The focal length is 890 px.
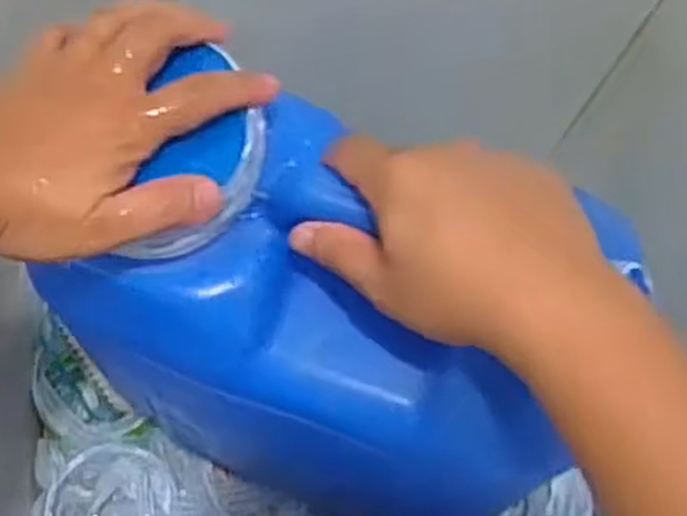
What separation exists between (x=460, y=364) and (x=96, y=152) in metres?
0.196

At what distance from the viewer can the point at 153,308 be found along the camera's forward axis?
1.569ft

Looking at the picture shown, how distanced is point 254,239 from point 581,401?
0.189 meters

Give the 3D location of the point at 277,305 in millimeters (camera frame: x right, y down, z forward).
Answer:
(-35, 25, 468)

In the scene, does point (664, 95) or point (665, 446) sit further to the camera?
point (664, 95)

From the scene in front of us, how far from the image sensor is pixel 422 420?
46.0cm

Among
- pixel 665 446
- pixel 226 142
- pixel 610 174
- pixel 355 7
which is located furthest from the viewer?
pixel 610 174

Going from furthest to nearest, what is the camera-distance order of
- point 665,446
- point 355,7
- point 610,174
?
point 610,174 > point 355,7 > point 665,446

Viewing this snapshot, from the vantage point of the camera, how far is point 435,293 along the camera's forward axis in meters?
0.371

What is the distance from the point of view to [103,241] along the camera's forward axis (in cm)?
39.0

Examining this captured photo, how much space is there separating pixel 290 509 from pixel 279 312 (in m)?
0.418

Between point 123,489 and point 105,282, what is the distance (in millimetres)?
413

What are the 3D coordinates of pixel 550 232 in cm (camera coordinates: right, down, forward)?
(8.3, -1.1, 37.2)

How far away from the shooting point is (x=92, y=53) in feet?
1.376

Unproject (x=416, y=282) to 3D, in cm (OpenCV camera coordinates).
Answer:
(2.9, 1.0, 37.5)

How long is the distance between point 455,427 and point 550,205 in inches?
5.03

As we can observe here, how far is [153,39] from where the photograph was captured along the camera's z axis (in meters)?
0.428

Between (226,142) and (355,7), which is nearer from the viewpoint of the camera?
(226,142)

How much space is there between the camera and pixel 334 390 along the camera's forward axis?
476 mm

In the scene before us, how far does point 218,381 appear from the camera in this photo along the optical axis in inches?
19.70

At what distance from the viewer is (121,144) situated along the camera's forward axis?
0.404 m

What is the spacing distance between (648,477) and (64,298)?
1.019ft
